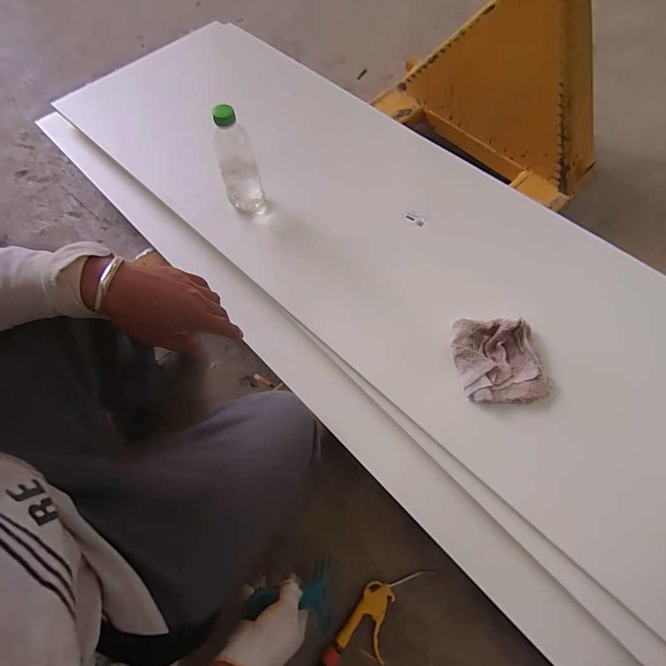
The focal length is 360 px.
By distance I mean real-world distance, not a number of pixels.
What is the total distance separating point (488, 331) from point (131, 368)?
0.656 m

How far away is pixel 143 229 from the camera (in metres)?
0.900

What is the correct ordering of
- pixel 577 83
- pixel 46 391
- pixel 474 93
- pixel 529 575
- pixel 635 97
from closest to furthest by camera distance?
pixel 46 391 → pixel 529 575 → pixel 577 83 → pixel 474 93 → pixel 635 97

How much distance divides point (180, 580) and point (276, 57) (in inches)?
57.39

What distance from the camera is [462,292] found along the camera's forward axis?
0.973m

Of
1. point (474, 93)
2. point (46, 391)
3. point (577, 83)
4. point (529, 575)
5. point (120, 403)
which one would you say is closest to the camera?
point (46, 391)

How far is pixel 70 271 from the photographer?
1.094 feet

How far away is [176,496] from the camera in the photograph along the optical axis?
1.560 feet

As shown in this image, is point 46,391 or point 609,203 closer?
point 46,391

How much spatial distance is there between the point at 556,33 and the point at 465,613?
1235 mm

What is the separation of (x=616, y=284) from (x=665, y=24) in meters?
1.368

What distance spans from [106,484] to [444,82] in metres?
1.249

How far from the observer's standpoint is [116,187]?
3.049ft

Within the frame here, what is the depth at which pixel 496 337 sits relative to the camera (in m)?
0.670

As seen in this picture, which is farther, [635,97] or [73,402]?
[635,97]

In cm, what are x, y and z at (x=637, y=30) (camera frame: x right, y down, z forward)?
(114.6, -114.1, 134.6)

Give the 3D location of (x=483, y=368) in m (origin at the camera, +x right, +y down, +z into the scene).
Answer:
(0.268, 0.064, 0.639)

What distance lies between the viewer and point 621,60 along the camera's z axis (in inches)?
51.13

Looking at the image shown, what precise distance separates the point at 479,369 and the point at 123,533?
586 mm

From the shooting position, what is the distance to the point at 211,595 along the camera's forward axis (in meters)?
0.472

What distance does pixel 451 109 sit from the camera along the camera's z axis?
3.489 feet

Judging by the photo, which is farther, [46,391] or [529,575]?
[529,575]

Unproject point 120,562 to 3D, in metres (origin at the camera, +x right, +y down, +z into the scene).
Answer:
(-0.233, 0.253, 0.393)
